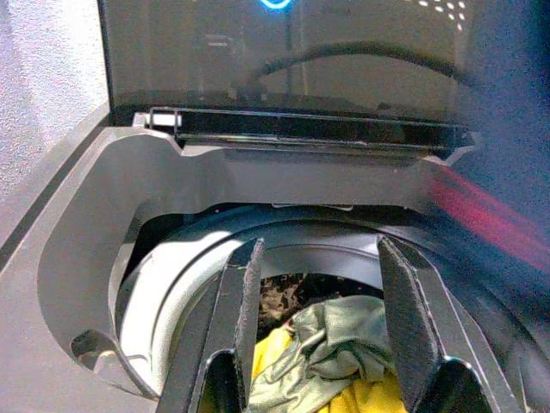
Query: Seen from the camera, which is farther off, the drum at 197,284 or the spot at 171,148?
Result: The drum at 197,284 is further away.
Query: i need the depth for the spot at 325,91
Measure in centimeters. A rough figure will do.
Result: Close to 35 cm.
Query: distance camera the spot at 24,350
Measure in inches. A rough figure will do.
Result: I'd say 5 in.
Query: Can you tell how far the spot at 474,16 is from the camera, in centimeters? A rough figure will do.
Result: Approximately 33 cm.
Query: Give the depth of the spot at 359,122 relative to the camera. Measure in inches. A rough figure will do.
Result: Somewhere near 14 in.
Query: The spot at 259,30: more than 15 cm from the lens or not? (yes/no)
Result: yes
